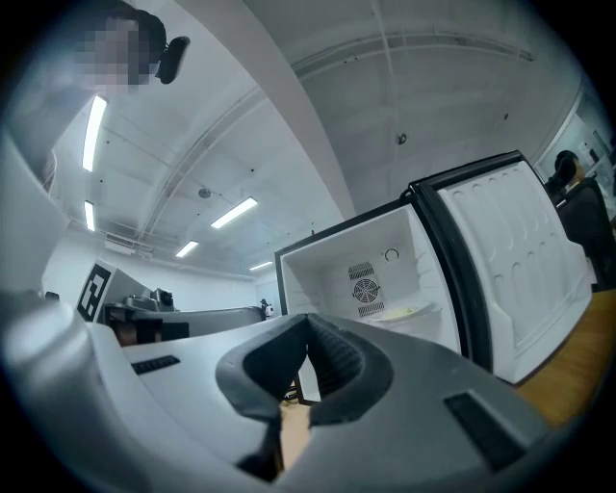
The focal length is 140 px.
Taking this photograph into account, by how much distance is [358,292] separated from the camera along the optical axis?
0.478 meters

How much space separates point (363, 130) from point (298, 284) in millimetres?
2874

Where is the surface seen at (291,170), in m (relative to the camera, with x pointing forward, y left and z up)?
(2.701, 0.340, 1.472)

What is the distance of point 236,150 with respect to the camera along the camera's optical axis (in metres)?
2.060

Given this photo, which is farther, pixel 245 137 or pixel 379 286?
pixel 245 137

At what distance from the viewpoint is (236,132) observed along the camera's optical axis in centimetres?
177.9

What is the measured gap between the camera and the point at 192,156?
1784mm

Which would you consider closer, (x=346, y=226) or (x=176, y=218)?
(x=346, y=226)

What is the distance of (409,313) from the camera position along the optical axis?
0.258 m

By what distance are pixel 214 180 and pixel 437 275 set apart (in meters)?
3.309

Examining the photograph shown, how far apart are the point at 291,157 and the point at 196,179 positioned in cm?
187.2

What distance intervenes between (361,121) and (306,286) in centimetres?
280.4

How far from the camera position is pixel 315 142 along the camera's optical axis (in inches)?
38.92

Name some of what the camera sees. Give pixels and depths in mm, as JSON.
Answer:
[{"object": "plate", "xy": [410, 312], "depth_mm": 262}]

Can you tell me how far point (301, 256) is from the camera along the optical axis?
1.395ft

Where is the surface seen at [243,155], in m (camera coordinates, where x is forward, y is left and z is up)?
(2.187, 1.120, 1.560)

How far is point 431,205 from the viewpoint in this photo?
217 mm

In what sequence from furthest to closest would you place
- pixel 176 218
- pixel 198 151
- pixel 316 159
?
pixel 176 218 → pixel 198 151 → pixel 316 159
